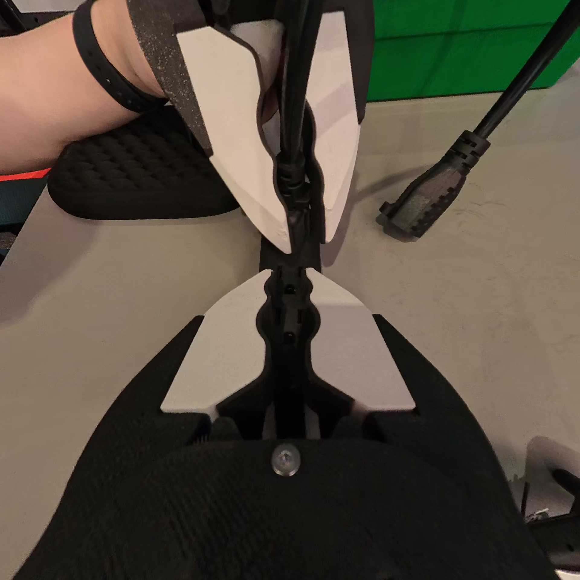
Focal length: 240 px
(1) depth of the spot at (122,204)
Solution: About 7.6 in.
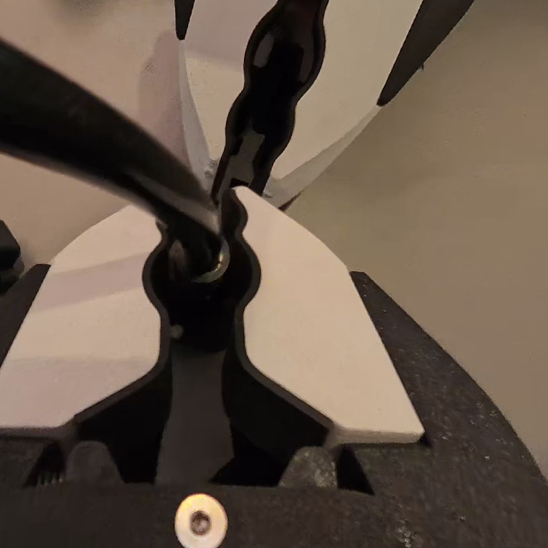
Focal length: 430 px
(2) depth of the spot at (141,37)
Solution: About 7.5 in.
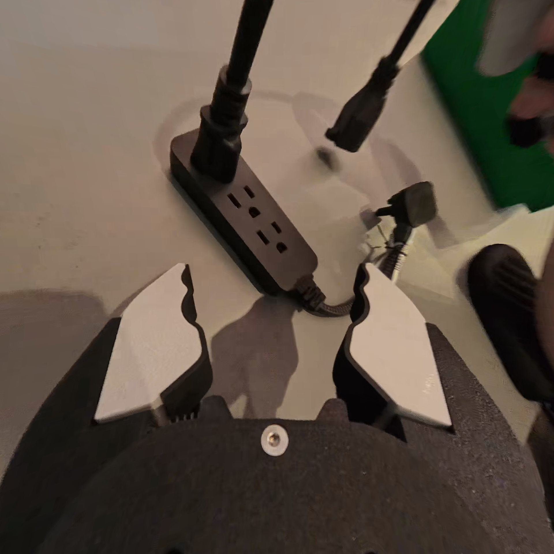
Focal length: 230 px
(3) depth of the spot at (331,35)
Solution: About 10.3 in.
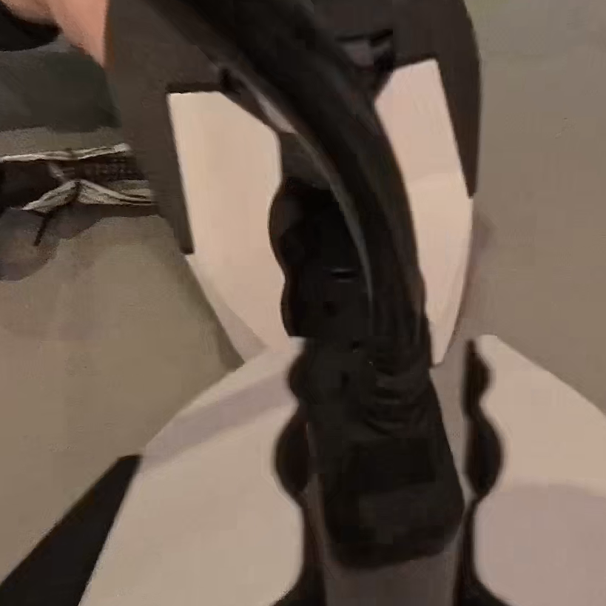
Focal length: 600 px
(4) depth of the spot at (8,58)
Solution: About 13.4 in.
